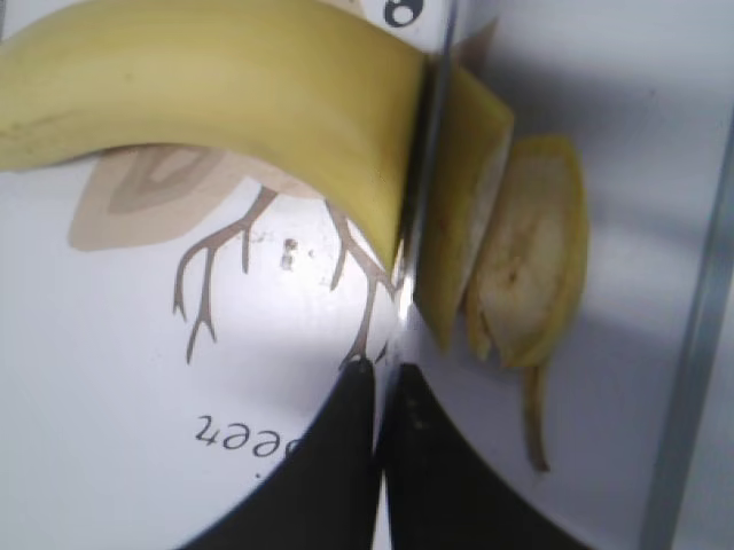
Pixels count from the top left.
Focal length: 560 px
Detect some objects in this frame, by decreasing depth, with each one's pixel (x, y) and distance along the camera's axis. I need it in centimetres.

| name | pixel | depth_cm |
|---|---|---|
| white cutting board | [115, 439] | 17.5 |
| banana slice | [526, 284] | 13.2 |
| banana slice | [446, 252] | 12.9 |
| yellow banana | [323, 95] | 12.0 |

